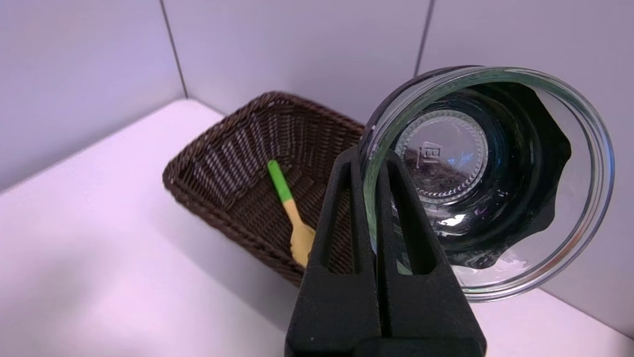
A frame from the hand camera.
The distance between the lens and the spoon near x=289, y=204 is 44.4 centimetres.
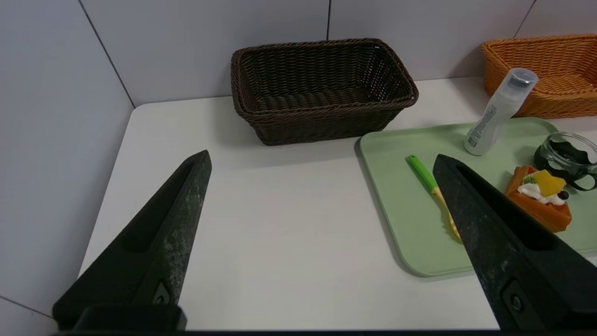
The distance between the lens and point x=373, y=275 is 38.6 centimetres.
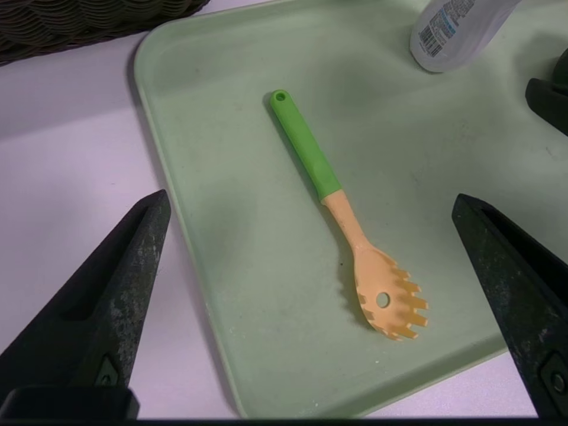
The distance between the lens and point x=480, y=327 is 25.3 centimetres.
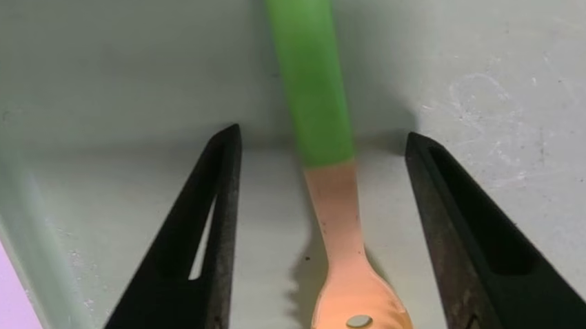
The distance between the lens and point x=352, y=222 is 12.6 centimetres.
